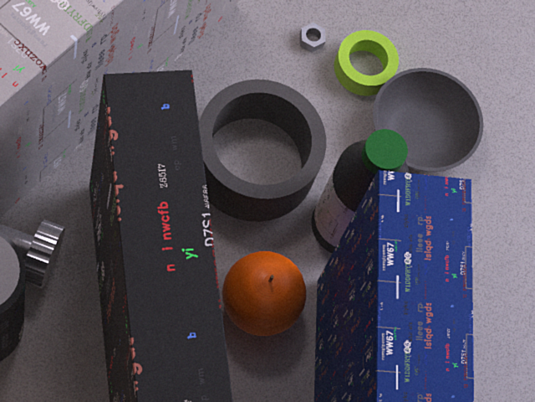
- the nut at pixel column 315, row 31 distance from lens (metres): 1.30
- the bowl at pixel column 430, row 117 vs the surface at column 466, row 388 closest: surface at column 466, row 388
- est. distance the surface at column 243, row 237 to the bowl at pixel column 430, row 117 (metres): 0.19
